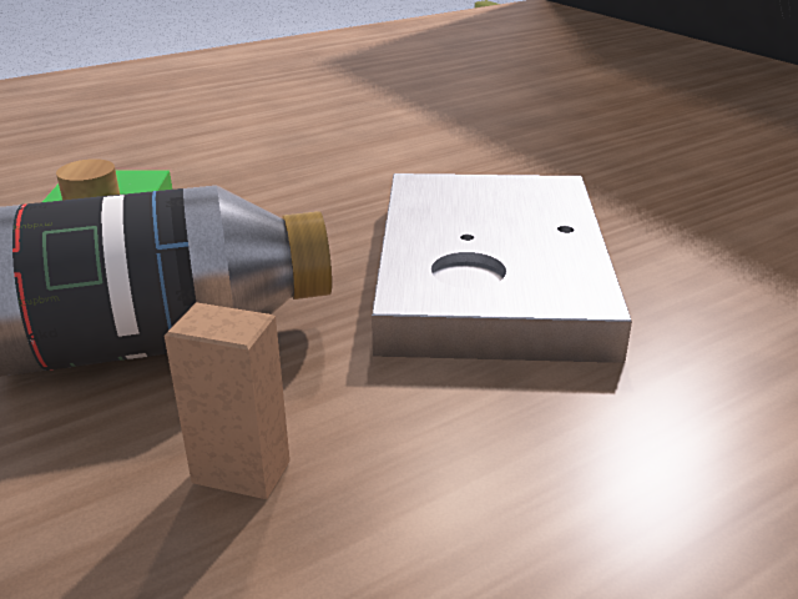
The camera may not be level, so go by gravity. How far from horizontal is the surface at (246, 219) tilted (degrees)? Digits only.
39
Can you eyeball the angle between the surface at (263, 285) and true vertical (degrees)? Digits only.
4
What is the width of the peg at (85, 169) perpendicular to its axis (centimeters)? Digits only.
2.4
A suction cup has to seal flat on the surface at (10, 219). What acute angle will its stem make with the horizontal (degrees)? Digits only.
82
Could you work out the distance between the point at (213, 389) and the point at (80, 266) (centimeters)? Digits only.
7.1
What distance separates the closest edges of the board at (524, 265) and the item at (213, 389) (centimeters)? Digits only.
5.8
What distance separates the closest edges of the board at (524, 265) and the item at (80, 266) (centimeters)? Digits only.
1.5
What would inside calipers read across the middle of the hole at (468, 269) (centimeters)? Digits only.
2.8
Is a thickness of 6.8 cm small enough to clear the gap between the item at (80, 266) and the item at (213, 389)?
no
